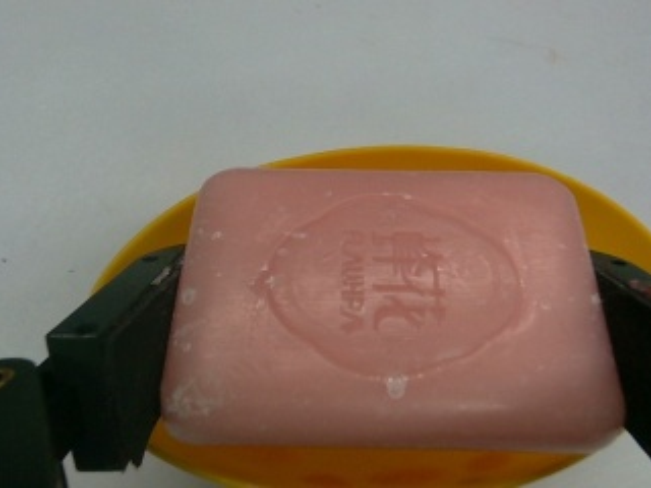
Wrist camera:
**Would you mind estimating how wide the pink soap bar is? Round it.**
About 2 inches

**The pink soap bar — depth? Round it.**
About 3 inches

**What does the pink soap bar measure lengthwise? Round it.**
About 3 inches

